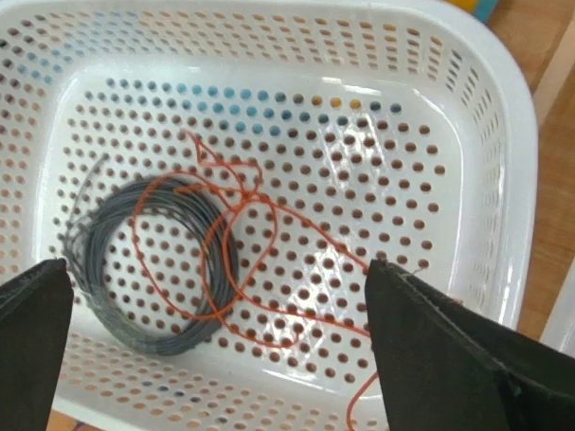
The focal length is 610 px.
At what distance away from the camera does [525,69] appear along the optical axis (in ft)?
1.25

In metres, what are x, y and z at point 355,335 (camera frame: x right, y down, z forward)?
(0.038, 0.070, 0.364)

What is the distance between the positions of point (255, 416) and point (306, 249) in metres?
0.10

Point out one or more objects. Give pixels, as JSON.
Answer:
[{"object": "black coiled ring", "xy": [111, 293]}]

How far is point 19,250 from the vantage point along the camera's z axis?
1.430ft

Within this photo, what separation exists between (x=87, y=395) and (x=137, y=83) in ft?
0.70

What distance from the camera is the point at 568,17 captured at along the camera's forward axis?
0.38 m

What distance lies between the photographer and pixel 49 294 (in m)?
0.13

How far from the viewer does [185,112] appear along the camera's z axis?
40.5 cm

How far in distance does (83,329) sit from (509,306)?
0.936 ft

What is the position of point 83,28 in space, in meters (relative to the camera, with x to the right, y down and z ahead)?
(-0.133, -0.121, 0.382)

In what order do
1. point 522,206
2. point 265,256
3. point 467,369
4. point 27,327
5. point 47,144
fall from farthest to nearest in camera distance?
point 47,144, point 265,256, point 522,206, point 27,327, point 467,369

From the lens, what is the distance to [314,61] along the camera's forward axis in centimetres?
36.2

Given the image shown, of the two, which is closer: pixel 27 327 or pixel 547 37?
pixel 27 327

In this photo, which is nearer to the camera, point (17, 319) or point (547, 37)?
point (17, 319)

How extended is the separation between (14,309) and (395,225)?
0.28 metres

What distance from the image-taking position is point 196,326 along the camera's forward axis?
388 millimetres

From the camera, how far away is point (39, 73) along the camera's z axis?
0.42 meters
